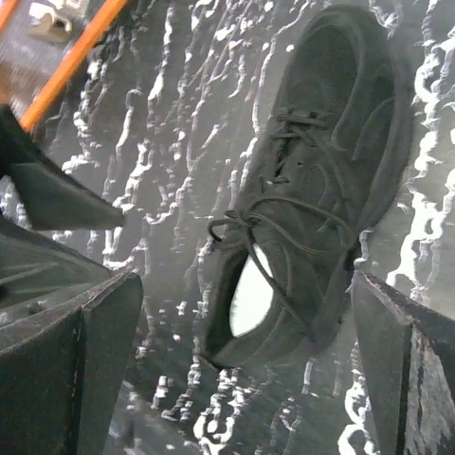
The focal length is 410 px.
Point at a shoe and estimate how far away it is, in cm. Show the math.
Position in the image: (319, 189)
Endpoints: (235, 366), (380, 25)
Apparent span = √((380 - 235)² + (366 - 25)²) = 371 px
True span ≈ 25.5 cm
Distance from the camera = focal length · true span / apparent span = 410 · 25.5 / 371 = 28.2 cm
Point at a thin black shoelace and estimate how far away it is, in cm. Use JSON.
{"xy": [244, 218], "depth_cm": 28.4}
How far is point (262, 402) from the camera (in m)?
0.395
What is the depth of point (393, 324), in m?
0.102
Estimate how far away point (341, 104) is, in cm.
27.5
